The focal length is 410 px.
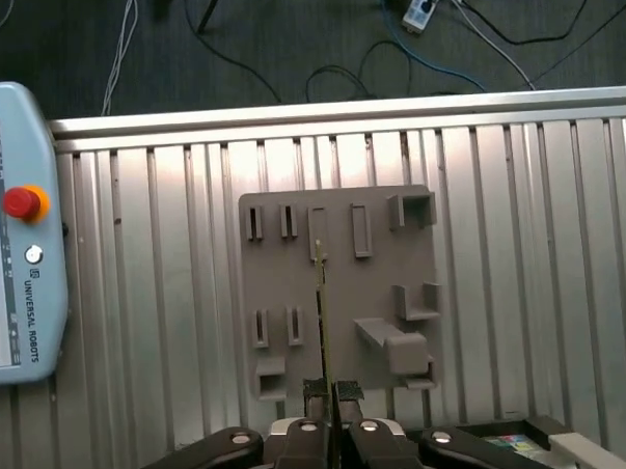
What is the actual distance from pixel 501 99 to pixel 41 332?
545mm

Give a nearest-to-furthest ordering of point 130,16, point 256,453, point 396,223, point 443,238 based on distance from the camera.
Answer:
1. point 256,453
2. point 396,223
3. point 443,238
4. point 130,16

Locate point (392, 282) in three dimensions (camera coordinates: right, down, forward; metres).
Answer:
(0.086, 0.052, 0.445)

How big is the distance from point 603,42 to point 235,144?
5.018ft

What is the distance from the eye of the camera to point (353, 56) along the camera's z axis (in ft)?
4.362

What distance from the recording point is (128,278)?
0.433m

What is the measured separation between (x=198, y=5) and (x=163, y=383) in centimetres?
126.8

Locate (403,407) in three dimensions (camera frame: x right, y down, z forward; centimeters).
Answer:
(9.8, 18.8, 44.5)

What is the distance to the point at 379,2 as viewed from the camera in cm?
134.8

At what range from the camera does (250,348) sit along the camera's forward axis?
43.3 cm

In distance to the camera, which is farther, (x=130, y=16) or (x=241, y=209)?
(x=130, y=16)

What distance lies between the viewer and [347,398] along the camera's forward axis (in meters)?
0.137

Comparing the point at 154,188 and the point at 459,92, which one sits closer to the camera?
the point at 154,188

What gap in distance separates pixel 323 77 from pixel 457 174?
3.174ft

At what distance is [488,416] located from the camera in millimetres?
450

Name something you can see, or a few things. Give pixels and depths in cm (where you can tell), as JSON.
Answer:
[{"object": "green memory stick", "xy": [324, 319]}, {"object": "ribbed metal table", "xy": [171, 297], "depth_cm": 43.5}, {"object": "grey holder plate", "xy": [378, 267], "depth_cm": 44.4}]

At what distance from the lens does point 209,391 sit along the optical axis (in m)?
0.432

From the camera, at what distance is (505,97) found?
1.544 feet
